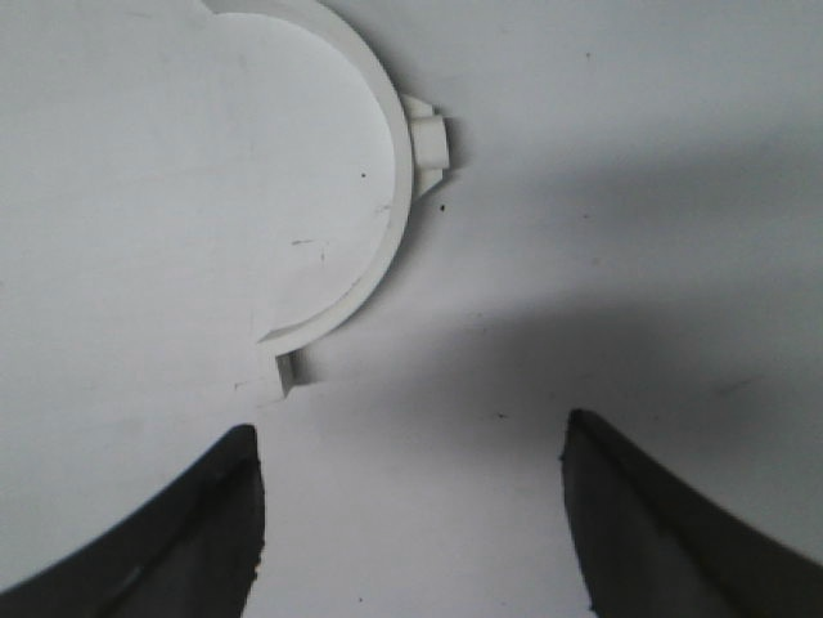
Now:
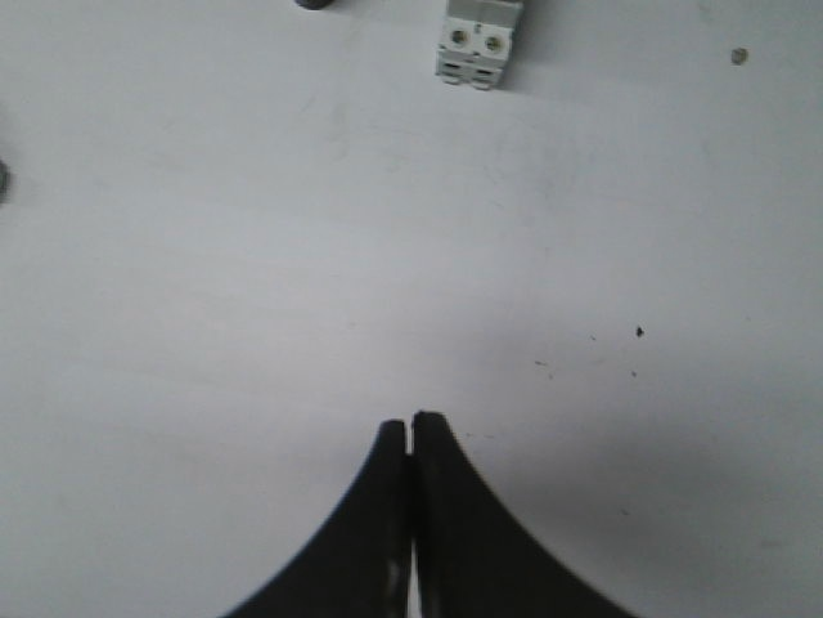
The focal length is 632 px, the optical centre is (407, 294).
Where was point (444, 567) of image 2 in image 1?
on the gripper
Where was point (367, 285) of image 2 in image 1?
[0, 219]
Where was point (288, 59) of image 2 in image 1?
out of view
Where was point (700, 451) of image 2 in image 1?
[569, 284]
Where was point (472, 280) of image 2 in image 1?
[149, 153]
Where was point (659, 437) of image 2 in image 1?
[502, 285]
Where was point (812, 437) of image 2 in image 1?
[731, 203]
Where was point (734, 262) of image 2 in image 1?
out of view
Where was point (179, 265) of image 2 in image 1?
out of view
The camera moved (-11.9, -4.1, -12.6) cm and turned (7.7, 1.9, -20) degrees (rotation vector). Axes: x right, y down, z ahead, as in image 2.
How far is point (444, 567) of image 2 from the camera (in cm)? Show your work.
In image 1: it moves with the camera, so can't triangulate
Depth ≈ 7.1 cm
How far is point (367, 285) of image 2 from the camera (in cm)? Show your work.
In image 1: (0, 219)
Lens distortion: small
Corrected for the turn = (0, 219) rotated by (-7.7, -1.9, 20) degrees = (15, 164)
Shift in x = 15 - 367 = -352 px
Pixels from centre = 15 - 407 = -392 px
Depth = (focal length · move right - pixels from centre · move ahead) / shift = (632 · (-11.9) - (-392) · (-12.6)) / (-352) = (-7520.8 - 4939.2) / (-352) = -12460 / (-352) = 35.4 cm
